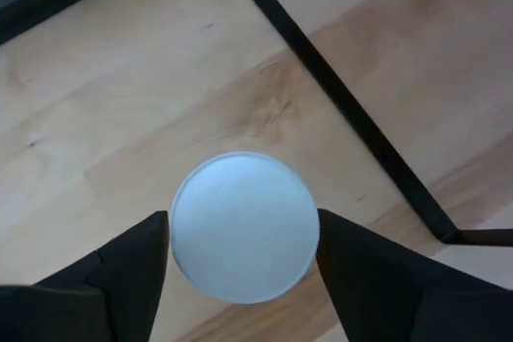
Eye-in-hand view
**Check whether the white cap measures more than 0.023 meters from side to side.**
Yes

**How far into the scene is the white cap, counting from the camera? [m] Tell me briefly.**
0.094 meters from the camera.

